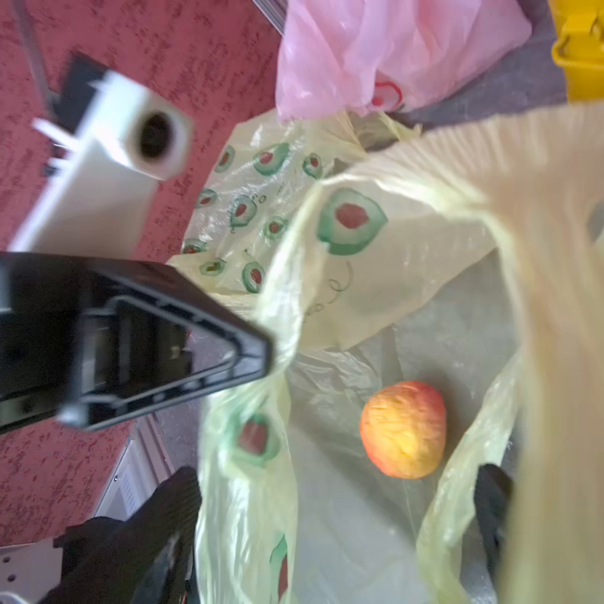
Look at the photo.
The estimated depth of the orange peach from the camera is 257mm.
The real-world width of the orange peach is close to 65mm.
